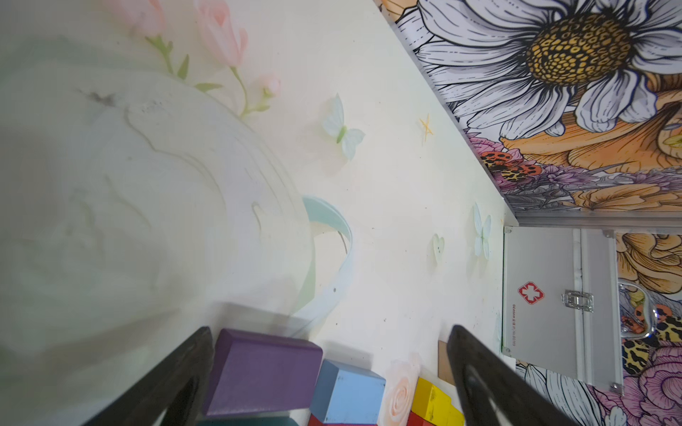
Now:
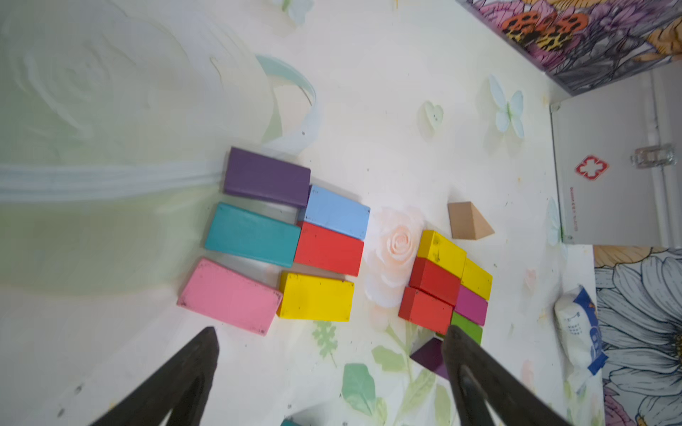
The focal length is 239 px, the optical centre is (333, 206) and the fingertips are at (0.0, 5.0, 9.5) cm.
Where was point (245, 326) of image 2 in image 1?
out of view
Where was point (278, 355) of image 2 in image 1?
out of view
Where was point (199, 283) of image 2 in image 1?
out of view
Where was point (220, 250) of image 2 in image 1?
out of view
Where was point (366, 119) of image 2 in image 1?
[390, 261]
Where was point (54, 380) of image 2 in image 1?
out of view
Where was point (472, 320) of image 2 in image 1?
out of view
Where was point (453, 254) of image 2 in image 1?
[442, 406]
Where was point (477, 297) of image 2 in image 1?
out of view
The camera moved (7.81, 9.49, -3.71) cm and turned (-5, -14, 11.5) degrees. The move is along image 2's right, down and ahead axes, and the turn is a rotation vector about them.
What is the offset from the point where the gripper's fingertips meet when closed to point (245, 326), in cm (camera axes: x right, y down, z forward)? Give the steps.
Match in image 1: out of view, so can't triangulate
Estimated depth ≈ 16.0 cm
Right of the camera ≈ -5.9 cm
Down from the camera ≈ 7.6 cm
From the fingertips = (right, down, depth) − fingertips = (-5.9, 7.6, 16.0) − (0.0, 5.0, 9.5) = (-5.9, 2.6, 6.5) cm
Between the fingers? no
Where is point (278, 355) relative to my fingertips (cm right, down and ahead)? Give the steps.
Match in image 1: out of view, so can't triangulate
Estimated depth ≈ 18.1 cm
Right of the camera ≈ -4.2 cm
Down from the camera ≈ 10.6 cm
From the fingertips = (right, down, depth) − fingertips = (-4.2, 10.6, 18.1) − (0.0, 5.0, 9.5) = (-4.2, 5.6, 8.6) cm
Between the fingers? no
